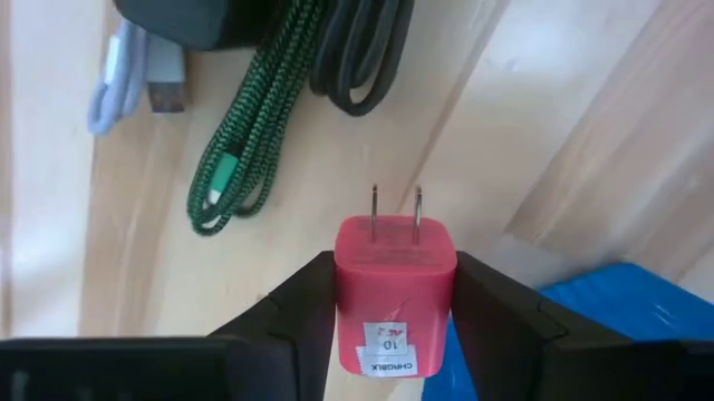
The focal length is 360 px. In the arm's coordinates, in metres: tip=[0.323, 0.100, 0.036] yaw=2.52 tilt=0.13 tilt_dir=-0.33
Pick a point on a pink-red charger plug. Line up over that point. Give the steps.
Pink-red charger plug: pixel (395, 292)
Spot straight below the gripper: (393, 265)
Offset right in the image ≈ 0.001 m
Offset up in the image ≈ 0.003 m
Image right, in the arm's axes = (cos(yaw), sin(yaw)) = (cos(2.52), sin(2.52)) = (-0.813, 0.582)
Image up, in the arm's axes = (-sin(yaw), cos(yaw)) = (-0.582, -0.813)
Move = offset right · image right + offset up · image up = 0.001 · (-0.813, 0.582) + 0.003 · (-0.582, -0.813) = (-0.003, -0.002) m
New position = tip + move = (0.323, 0.100) + (-0.003, -0.002) = (0.320, 0.098) m
Length of the move = √((-0.003)² + (-0.002)²) = 0.004 m
Lined up already (within 0.02 m)? 0.004 < 0.02, so yes
